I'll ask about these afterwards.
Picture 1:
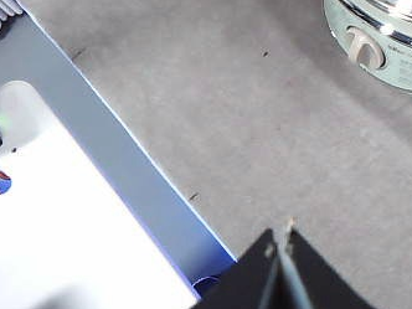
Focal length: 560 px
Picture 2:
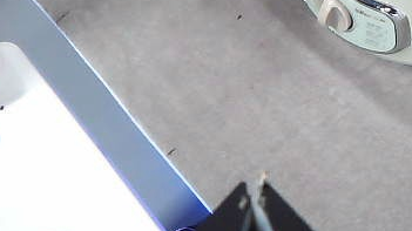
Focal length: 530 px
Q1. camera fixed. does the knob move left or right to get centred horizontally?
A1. left

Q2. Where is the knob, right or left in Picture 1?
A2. right

